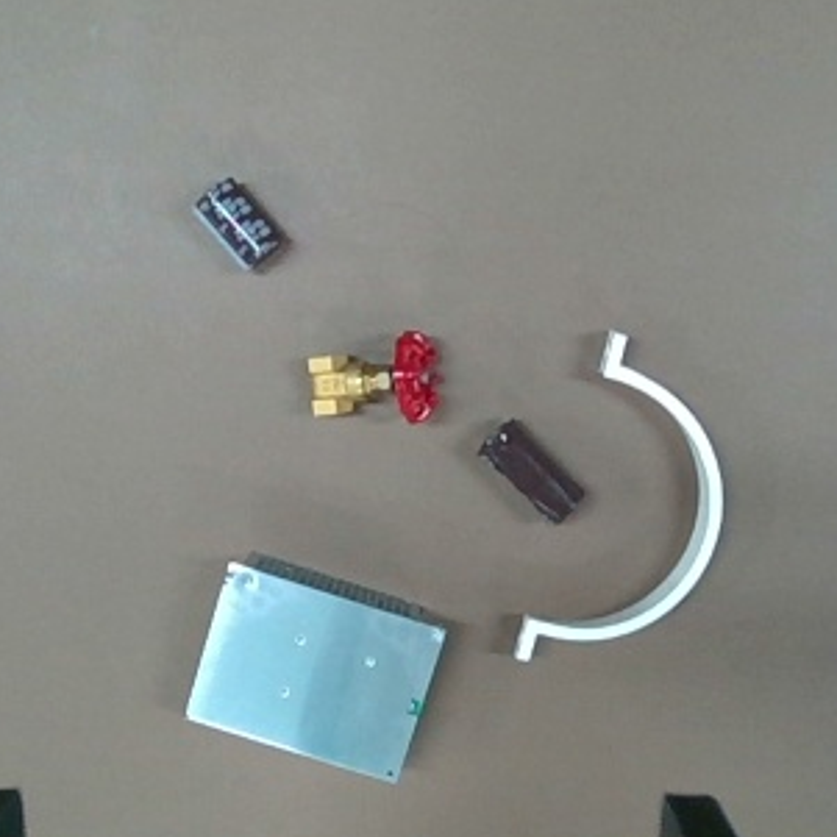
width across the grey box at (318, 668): 5.1 inches
